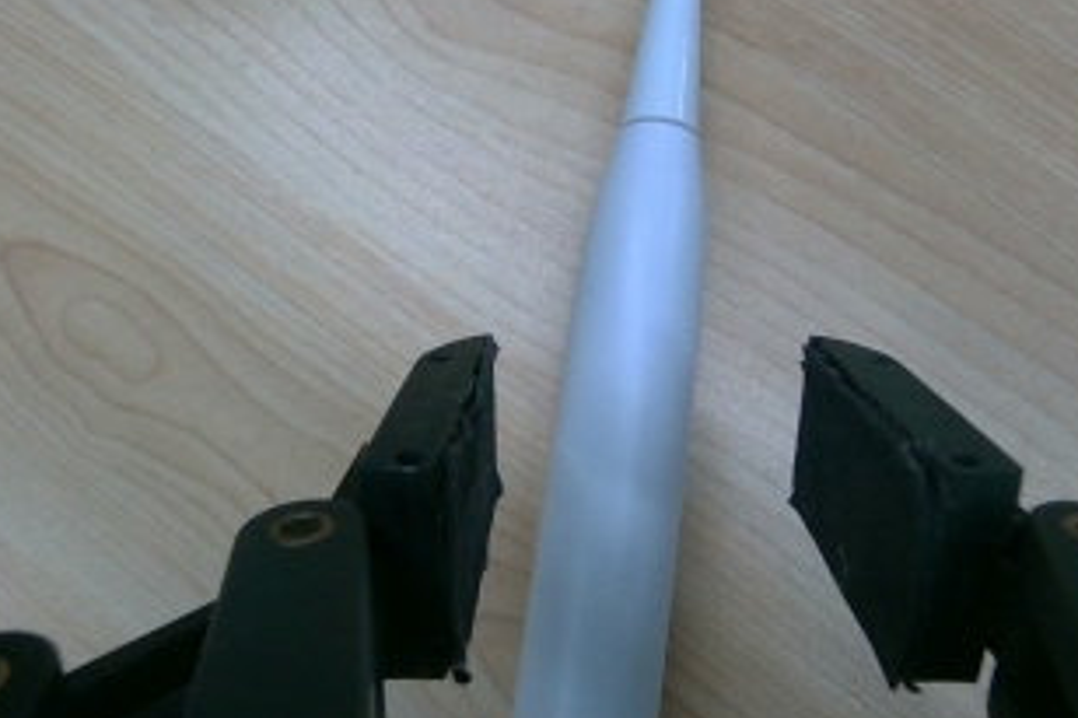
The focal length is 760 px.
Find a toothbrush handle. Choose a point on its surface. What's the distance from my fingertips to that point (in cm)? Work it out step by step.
Where the fingertips would meet: at (643, 390), depth: about 11.2 cm
Toothbrush handle: at (624, 453), depth: about 13.4 cm
Forward = object depth - fingertip depth = 13.4 - 11.2 = 2.2 cm
Right of the fingertips: about -0.2 cm
Down from the fingertips: about 1.2 cm
Distance = sqrt(forward^2 + right^2 + down^2) = sqrt(2.2^2 + (-0.2)^2 + 1.2^2) = 2.5 cm
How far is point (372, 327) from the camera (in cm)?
15.8
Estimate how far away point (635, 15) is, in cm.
16.9
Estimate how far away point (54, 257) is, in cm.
16.2
